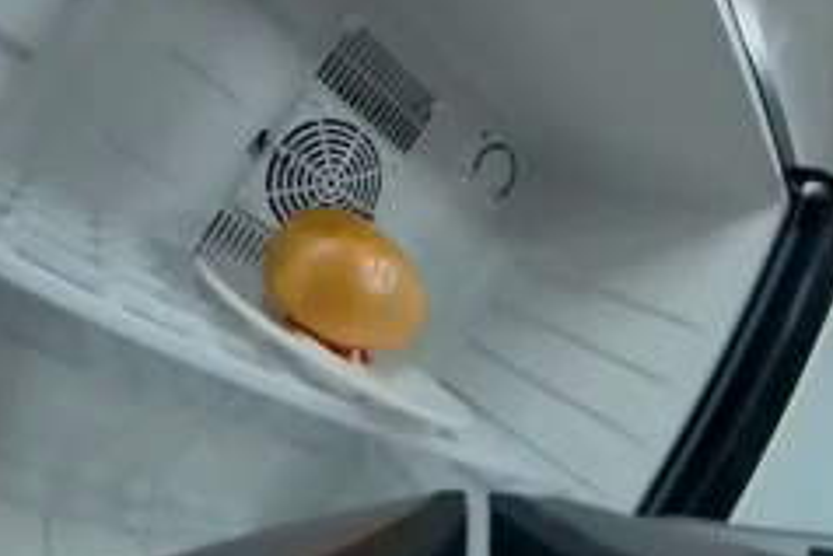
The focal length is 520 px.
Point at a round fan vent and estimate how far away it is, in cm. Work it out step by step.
Pixel: (327, 159)
Edge pixels: (267, 169), (379, 169)
Size in the image = 379 - 267 = 112 px
True size ≈ 7.4 cm
Depth = focal length × true size / size in the image = 520 × 7.4 / 112 = 34.4 cm
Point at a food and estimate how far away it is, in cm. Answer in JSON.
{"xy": [341, 284], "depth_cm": 23.3}
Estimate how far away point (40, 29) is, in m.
0.174
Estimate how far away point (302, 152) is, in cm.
31.3
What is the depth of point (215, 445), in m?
0.322
